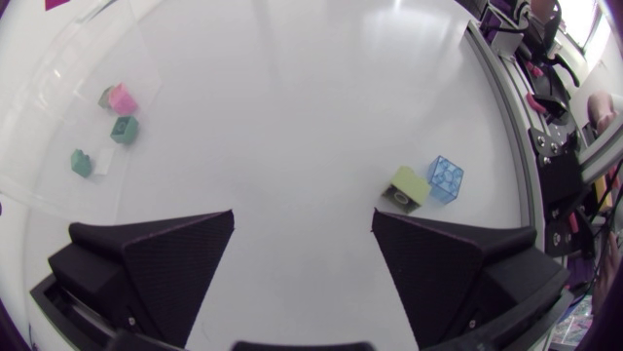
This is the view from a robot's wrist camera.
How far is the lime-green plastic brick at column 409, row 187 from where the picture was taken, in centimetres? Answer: 15.3cm
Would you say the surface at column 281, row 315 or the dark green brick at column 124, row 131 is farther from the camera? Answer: the dark green brick at column 124, row 131
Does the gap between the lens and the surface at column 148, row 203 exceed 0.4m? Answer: no
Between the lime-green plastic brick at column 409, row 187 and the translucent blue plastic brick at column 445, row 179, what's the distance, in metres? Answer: 0.048m
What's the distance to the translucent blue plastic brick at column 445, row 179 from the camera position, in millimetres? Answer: 167mm
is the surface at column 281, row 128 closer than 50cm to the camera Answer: yes
